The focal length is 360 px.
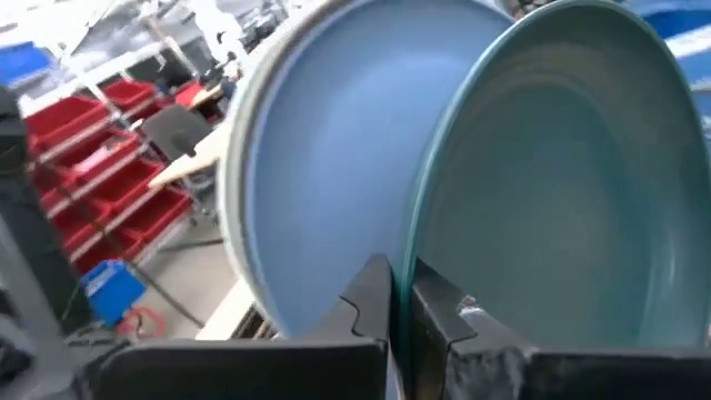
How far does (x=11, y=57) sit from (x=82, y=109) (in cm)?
47.2

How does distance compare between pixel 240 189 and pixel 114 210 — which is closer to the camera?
pixel 240 189

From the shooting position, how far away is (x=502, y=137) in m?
0.137

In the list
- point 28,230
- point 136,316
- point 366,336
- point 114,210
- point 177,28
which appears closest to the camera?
point 366,336

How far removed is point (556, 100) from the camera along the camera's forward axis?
0.148 metres

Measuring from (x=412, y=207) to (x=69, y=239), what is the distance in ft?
10.015

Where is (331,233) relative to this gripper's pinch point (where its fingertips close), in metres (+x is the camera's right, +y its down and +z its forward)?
(-0.023, -0.003, 0.066)

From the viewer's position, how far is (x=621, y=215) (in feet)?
0.557

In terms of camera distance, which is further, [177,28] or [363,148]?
[177,28]

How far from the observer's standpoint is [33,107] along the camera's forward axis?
2479 mm

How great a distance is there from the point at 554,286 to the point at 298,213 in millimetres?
120

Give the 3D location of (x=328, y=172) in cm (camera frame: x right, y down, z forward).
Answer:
(-1.5, -1.4, 17.9)

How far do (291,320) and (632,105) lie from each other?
18.4cm

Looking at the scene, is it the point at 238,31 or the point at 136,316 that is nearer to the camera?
the point at 136,316

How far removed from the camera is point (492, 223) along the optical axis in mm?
140

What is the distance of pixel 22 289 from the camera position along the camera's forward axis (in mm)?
290

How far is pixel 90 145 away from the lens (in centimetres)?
271.4

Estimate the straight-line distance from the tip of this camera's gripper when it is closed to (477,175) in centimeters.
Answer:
5.1

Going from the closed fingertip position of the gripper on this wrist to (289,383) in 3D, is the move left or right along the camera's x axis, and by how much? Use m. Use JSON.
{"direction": "left", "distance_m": 0.017}

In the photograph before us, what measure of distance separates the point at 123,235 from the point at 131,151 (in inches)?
26.46

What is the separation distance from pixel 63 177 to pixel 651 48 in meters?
3.193

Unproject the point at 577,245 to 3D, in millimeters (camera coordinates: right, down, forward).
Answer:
(98, 20, 159)

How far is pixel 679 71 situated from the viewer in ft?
0.507

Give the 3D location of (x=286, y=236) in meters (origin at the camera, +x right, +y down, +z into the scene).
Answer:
(-0.034, 0.017, 0.171)

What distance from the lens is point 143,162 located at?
9.729ft

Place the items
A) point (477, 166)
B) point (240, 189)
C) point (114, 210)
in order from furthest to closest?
point (114, 210) > point (240, 189) > point (477, 166)

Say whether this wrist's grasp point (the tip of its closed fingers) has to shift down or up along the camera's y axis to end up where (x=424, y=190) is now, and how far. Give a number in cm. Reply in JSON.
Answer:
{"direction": "up", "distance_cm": 2.1}
